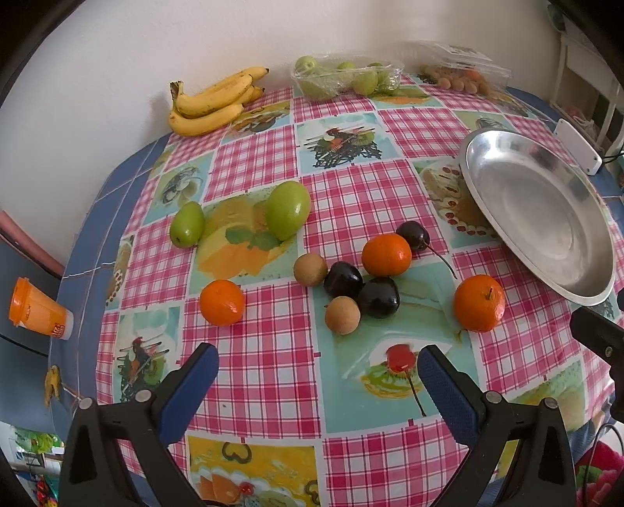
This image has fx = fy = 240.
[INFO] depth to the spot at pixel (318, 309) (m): 0.184
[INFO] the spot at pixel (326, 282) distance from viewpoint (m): 0.174
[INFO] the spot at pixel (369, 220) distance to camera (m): 0.211
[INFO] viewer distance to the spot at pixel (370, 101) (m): 0.302
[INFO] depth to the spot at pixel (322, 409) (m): 0.150
